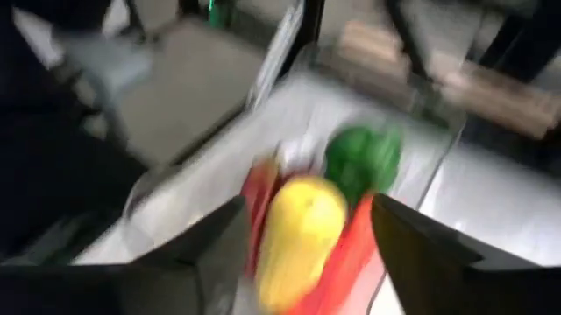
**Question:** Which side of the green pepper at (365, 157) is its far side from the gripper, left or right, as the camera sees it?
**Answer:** Right

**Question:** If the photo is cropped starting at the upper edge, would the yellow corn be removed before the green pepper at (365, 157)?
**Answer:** No

